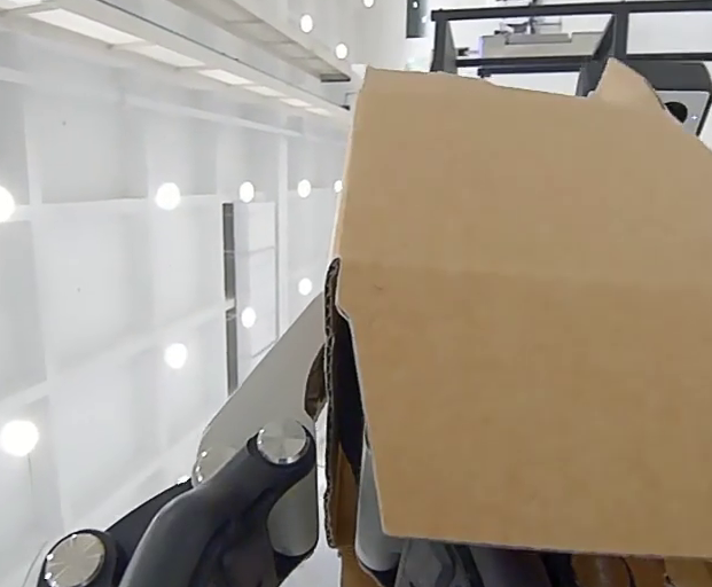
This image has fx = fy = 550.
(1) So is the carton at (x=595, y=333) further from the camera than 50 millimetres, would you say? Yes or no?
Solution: yes
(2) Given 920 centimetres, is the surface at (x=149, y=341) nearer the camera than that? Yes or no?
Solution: yes
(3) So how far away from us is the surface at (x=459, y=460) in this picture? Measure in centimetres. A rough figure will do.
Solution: 7
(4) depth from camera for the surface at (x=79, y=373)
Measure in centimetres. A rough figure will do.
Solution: 404
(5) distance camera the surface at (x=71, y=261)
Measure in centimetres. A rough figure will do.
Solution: 399
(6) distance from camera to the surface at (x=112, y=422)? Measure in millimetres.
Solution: 4314
